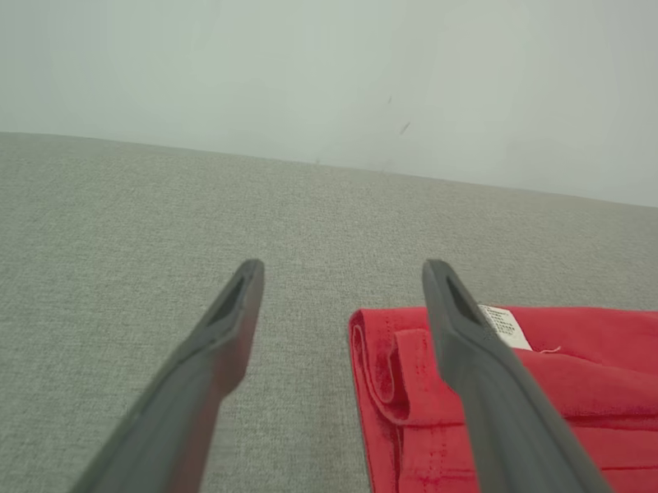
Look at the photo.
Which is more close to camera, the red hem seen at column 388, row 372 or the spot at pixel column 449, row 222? the red hem seen at column 388, row 372
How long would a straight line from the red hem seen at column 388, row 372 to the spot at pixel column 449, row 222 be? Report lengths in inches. 7.3 inches
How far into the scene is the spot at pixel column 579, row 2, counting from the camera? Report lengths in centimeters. 48.6 centimeters
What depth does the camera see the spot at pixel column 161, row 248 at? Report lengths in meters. 0.253 meters
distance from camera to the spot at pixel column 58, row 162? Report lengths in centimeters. 33.2 centimeters
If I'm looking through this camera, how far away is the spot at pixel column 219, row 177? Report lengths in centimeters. 34.3 centimeters
